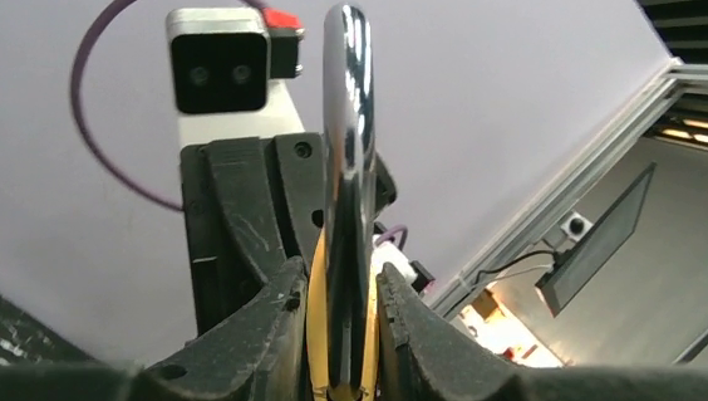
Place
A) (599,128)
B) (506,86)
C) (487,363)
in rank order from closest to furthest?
(487,363)
(506,86)
(599,128)

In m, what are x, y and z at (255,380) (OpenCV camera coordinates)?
(-0.013, 0.024, 0.071)

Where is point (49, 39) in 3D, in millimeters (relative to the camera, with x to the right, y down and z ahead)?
(-392, -207, 692)

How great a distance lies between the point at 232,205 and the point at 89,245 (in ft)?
2.13

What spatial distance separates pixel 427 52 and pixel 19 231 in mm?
627

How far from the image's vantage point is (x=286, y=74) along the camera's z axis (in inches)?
10.28

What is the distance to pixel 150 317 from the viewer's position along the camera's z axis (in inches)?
32.16

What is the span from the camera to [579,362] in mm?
3189

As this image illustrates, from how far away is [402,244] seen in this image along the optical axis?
0.84 metres

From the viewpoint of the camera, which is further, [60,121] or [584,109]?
[584,109]

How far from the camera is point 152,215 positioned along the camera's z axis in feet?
2.54

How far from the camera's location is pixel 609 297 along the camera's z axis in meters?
3.36

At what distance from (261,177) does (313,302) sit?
0.11 metres

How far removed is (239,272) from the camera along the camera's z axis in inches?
8.73

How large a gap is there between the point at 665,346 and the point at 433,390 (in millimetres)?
3346

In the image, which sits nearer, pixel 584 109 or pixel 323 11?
pixel 323 11

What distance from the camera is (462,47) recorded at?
0.78 metres

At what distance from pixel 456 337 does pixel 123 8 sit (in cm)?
73.5

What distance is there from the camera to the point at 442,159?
83.2 centimetres

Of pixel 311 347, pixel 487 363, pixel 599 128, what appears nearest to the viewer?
pixel 487 363

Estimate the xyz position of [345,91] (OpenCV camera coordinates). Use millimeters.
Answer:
(-1, -17, 87)

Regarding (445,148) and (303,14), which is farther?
(445,148)

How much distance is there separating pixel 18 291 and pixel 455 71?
2.292ft
